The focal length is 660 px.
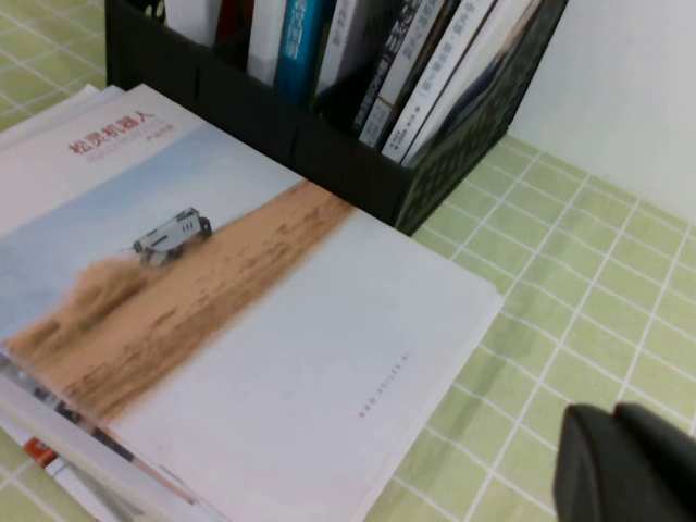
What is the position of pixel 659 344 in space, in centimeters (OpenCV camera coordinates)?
(23.1, 5.5, 47.9)

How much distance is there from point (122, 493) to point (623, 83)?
1.630ft

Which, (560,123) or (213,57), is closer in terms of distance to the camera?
(213,57)

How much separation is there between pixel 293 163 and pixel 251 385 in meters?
0.175

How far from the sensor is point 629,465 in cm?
9.0

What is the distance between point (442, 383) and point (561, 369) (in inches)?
5.09

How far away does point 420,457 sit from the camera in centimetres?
37.3

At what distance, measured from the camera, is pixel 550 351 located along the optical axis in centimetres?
45.1

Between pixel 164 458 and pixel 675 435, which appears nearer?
pixel 675 435

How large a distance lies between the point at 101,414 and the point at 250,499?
7.9cm

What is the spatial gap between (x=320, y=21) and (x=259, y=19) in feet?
0.132

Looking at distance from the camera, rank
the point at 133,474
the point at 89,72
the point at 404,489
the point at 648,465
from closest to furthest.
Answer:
the point at 648,465
the point at 133,474
the point at 404,489
the point at 89,72

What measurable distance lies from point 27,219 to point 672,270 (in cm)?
47.7

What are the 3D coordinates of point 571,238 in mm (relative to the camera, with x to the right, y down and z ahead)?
(190, -25, 542)

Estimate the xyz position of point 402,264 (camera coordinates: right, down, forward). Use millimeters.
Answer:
(39, -2, 406)

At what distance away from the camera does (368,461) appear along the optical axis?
31.1 centimetres

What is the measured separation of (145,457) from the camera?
292 mm

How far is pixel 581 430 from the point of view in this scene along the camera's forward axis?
104 mm

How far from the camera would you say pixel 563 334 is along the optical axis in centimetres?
46.5

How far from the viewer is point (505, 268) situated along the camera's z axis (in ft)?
1.644

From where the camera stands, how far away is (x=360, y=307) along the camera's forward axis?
37.7cm

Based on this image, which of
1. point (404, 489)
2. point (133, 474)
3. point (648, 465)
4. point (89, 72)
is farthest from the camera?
point (89, 72)

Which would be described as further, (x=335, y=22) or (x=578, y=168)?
(x=578, y=168)
